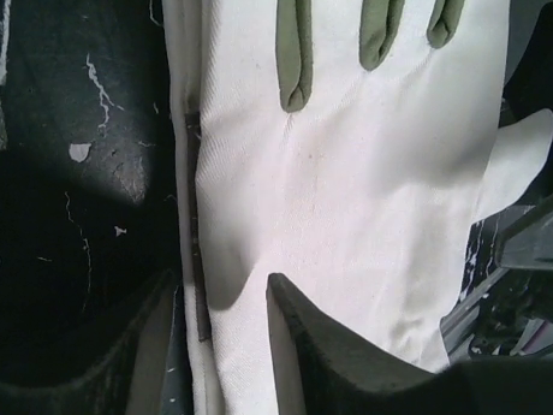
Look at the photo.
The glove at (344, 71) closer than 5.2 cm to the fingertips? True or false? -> false
